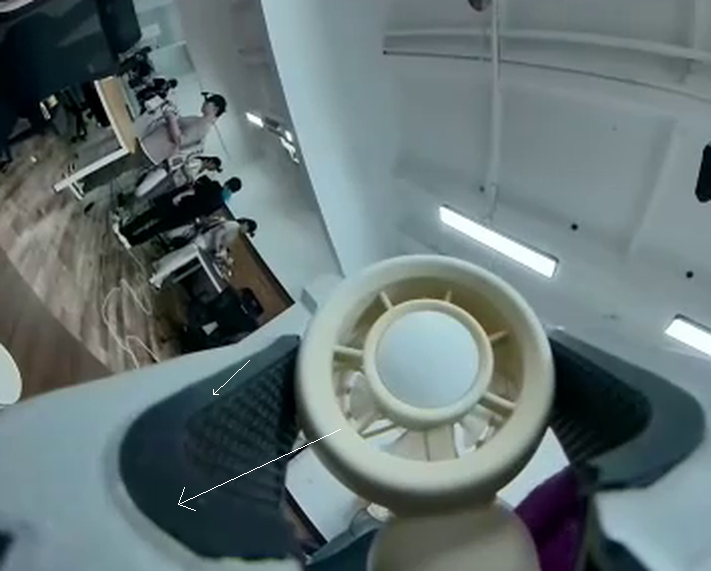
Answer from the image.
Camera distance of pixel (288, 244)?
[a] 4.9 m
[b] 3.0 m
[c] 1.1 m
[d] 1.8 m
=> a
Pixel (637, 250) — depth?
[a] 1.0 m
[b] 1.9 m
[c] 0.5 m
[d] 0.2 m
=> b
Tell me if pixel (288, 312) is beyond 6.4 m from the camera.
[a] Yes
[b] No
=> b
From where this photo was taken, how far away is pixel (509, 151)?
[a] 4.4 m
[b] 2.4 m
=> b
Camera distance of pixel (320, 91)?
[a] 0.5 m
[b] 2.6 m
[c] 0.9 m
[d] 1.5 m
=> b
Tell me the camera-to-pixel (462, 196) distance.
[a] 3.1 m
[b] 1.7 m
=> a
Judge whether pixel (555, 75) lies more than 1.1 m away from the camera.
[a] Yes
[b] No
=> a
